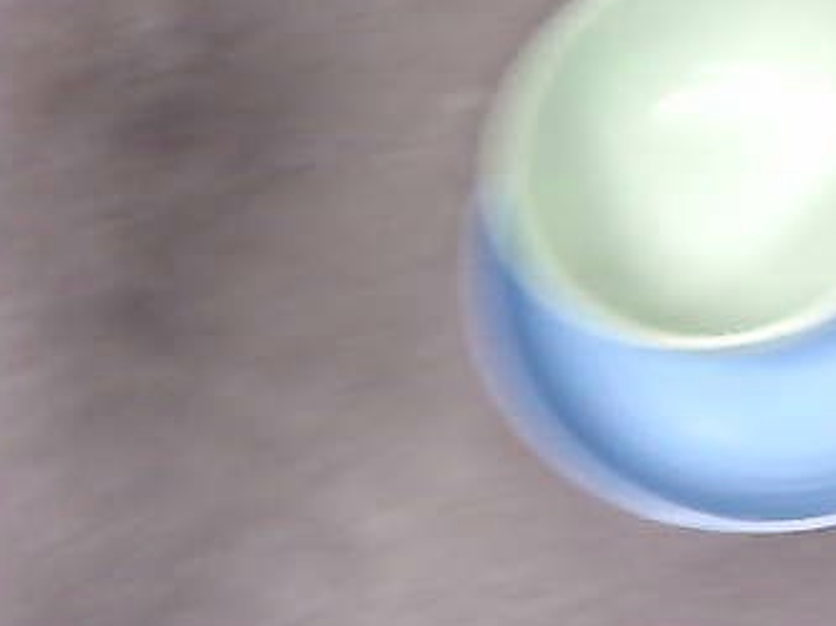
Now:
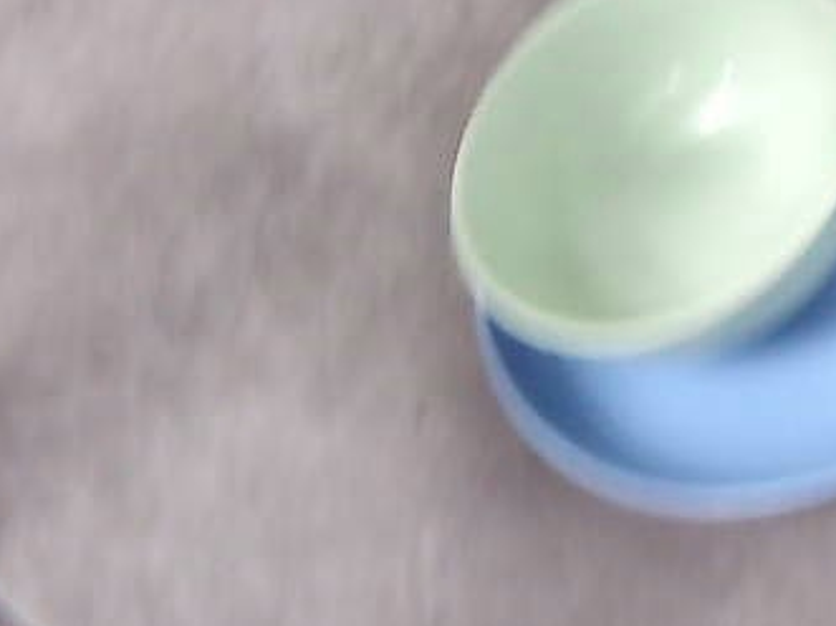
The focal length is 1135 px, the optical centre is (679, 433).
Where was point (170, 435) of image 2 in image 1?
out of view
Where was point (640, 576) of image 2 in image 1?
[246, 480]
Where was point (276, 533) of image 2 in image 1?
out of view
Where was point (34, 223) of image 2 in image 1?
out of view
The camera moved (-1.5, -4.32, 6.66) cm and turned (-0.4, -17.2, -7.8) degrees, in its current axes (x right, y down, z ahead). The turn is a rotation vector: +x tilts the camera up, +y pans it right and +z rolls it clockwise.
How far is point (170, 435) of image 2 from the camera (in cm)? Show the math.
In image 1: out of view, so can't triangulate
Depth by eye ≈ 45.4 cm
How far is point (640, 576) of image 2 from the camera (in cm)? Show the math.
In image 1: (246, 480)
Lens distortion: small
Without the rotation = (246, 480) rotated by (0.4, 17.2, 7.8) degrees = (603, 436)
Parallax in y = 436 − 576 = -140 px
Pixels from centre = 436 − 433 = 3 px
Depth = (focal length × move down − pixels from centre × move ahead) / parallax = (1135 × (-4.32) − 3 × 6.66) / (-140) = (-4903.2 − 19.98) / (-140) = -4923.18 / (-140) = 35.2 cm
